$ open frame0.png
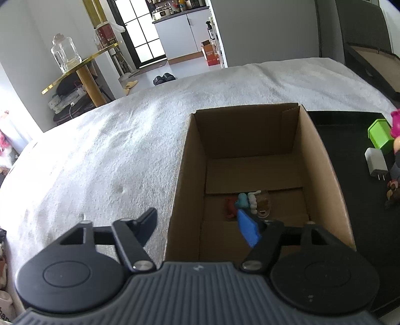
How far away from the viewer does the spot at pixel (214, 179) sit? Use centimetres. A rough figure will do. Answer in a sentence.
The z-distance from the camera to the spot at pixel (214, 179) is 25 cm.
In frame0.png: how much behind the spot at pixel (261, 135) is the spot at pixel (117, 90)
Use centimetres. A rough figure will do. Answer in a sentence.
The spot at pixel (117, 90) sits deeper in the scene than the spot at pixel (261, 135), by 132 cm.
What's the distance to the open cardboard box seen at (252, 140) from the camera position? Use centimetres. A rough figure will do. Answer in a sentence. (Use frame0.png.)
The open cardboard box seen at (252, 140) has a depth from the camera of 24 cm.
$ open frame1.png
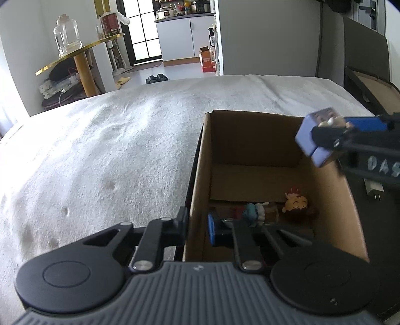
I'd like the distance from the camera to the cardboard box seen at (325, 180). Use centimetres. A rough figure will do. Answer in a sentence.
In this image, the depth of the cardboard box seen at (325, 180) is roughly 17 cm.
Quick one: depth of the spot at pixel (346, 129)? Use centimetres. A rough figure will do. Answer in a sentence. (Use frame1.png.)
The estimated depth of the spot at pixel (346, 129) from the camera is 10 cm.
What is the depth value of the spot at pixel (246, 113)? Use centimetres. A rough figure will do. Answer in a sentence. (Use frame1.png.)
Judging by eye, the spot at pixel (246, 113) is 20 cm from the camera.
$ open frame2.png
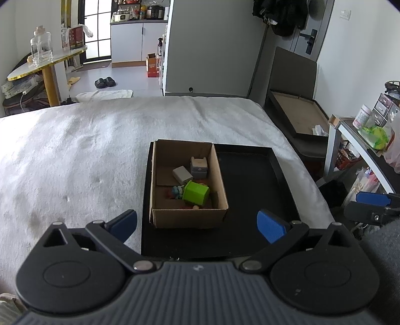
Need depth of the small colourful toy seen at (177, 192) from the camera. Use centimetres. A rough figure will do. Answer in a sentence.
The small colourful toy seen at (177, 192) has a depth from the camera of 41 cm.
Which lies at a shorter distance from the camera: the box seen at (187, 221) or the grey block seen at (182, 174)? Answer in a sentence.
Comparing the box seen at (187, 221) and the grey block seen at (182, 174), the smaller distance from the camera belongs to the box.
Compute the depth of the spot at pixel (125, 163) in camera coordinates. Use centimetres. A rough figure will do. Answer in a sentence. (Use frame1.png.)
The spot at pixel (125, 163) has a depth from the camera of 31 cm.
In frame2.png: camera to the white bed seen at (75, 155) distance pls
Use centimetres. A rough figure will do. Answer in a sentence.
The range from the camera to the white bed seen at (75, 155) is 47 cm.
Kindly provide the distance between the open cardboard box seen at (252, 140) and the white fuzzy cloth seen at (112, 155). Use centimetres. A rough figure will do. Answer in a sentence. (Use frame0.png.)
The straight-line distance between the open cardboard box seen at (252, 140) and the white fuzzy cloth seen at (112, 155) is 30 cm.
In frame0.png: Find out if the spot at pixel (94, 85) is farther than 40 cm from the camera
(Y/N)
Y
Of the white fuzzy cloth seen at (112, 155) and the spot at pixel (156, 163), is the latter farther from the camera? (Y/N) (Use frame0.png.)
N
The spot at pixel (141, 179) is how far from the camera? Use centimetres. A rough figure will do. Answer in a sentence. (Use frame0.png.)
The spot at pixel (141, 179) is at a depth of 30 cm.
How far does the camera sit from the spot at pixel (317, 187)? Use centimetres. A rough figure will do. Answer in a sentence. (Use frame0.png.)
Measured from the camera, the spot at pixel (317, 187) is 16 cm away.
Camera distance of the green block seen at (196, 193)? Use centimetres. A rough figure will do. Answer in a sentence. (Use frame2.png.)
The green block seen at (196, 193) sits 37 cm from the camera.
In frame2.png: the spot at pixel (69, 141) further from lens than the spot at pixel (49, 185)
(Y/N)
Y
